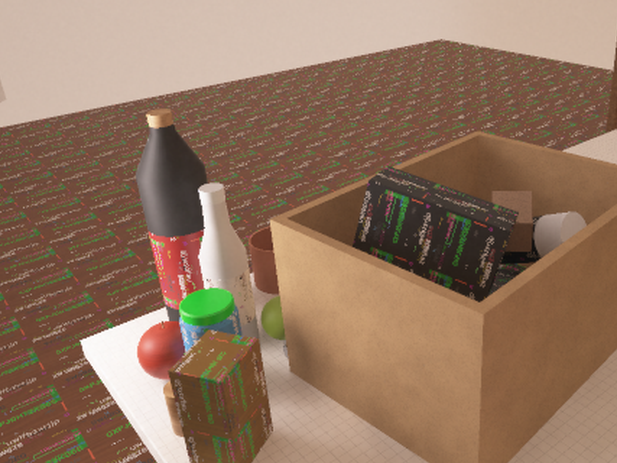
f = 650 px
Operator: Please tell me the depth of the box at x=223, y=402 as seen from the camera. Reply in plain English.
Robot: The depth is 658 mm.
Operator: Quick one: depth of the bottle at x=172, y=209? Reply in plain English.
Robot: About 868 mm from the camera.
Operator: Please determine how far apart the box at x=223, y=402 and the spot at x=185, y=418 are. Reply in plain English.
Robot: It comes to 60 mm.
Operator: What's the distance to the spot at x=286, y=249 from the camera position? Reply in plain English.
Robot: The depth is 750 mm.
